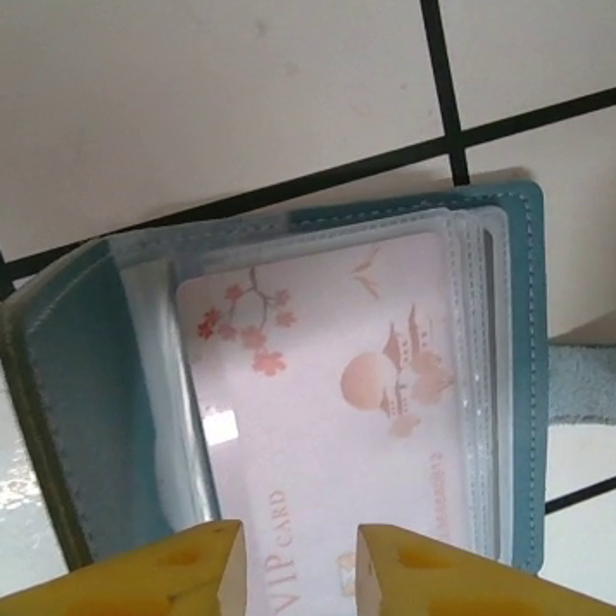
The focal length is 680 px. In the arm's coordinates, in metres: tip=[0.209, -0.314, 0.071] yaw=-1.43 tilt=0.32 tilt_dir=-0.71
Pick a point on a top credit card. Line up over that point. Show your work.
Top credit card: at (330, 406)
Where the gripper would land: (242, 414)
Gap right in the image: about 0.018 m
Gap up in the image: about -0.001 m
Image right, in the arm's axes = (cos(yaw), sin(yaw)) = (cos(-1.43), sin(-1.43)) = (0.140, -0.990)
Image up, in the arm's axes = (-sin(yaw), cos(yaw)) = (0.990, 0.140)
Move = gap right * image right + gap up * image up = 0.018 * (0.140, -0.990) + (-0.001) * (0.990, 0.140) = (0.002, -0.018) m
New position = tip + move = (0.209, -0.314) + (0.002, -0.018) = (0.211, -0.332) m
Length of the move = sqrt(0.002^2 + (-0.018)^2) = 0.018 m
Lined up to begin with (within 0.02 m)? 0.018 < 0.02, so yes
